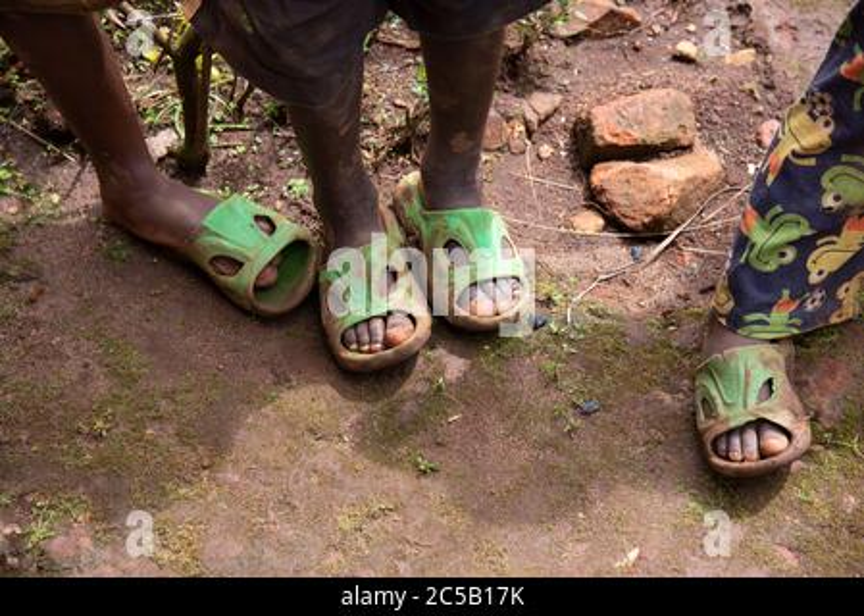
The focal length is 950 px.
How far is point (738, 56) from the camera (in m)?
2.531
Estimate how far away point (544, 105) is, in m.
2.461
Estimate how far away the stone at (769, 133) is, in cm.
238.7
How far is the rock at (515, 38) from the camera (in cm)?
248.0
